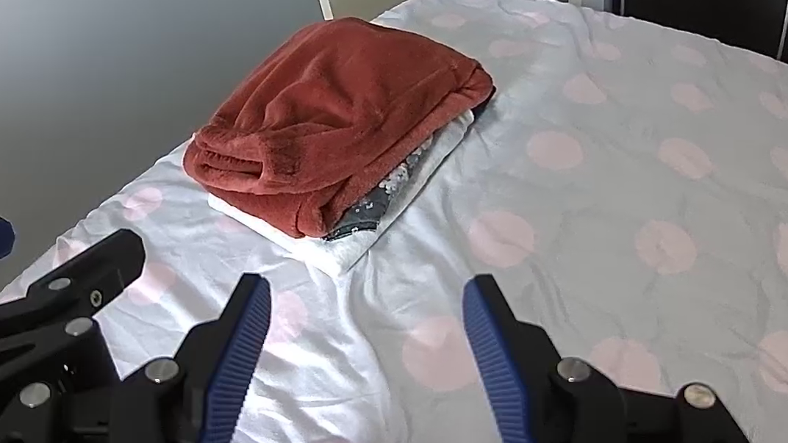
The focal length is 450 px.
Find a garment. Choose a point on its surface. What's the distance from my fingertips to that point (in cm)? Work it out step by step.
Where the fingertips would meet: pixel (367, 286), depth: about 12.9 cm
Garment: pixel (337, 107), depth: about 46.0 cm
Ahead = object depth - fingertip depth = 46.0 - 12.9 = 33.1 cm
Right of the fingertips: about -2.7 cm
Down from the fingertips: about -9.3 cm
Straight-line distance = sqrt(ahead^2 + right^2 + down^2) = sqrt(33.1^2 + (-2.7)^2 + (-9.3)^2) = 34.5 cm
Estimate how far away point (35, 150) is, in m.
1.199
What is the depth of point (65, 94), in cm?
122.0
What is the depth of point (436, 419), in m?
0.318
